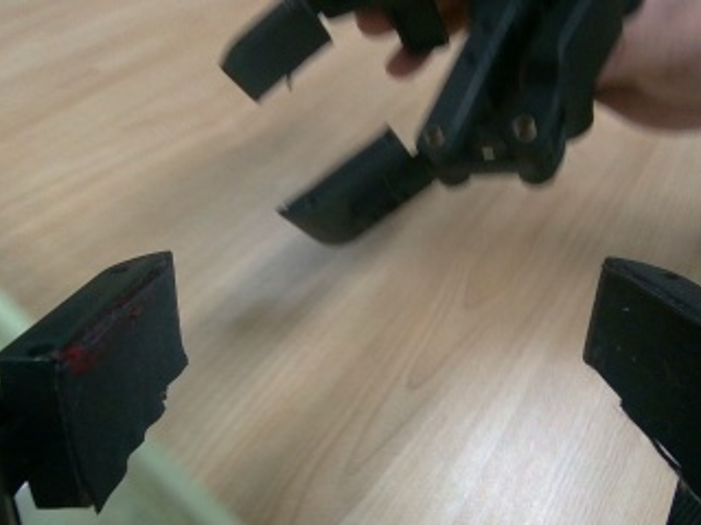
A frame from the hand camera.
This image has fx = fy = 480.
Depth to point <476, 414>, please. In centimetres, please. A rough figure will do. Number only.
23
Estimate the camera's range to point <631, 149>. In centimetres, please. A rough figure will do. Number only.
37
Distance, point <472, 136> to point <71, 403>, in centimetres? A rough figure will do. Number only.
11
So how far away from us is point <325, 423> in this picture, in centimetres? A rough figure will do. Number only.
21
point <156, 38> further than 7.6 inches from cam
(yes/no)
Yes.
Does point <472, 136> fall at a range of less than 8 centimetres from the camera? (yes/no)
No.
